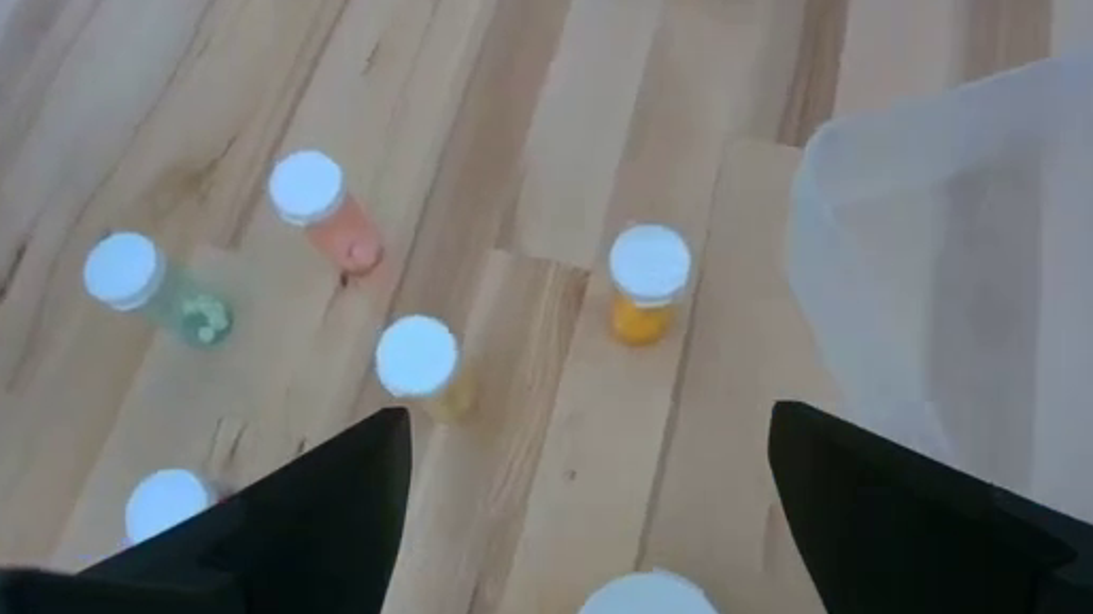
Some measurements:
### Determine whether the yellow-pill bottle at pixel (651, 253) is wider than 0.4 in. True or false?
True.

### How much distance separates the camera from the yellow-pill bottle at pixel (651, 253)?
8.9 in or so.

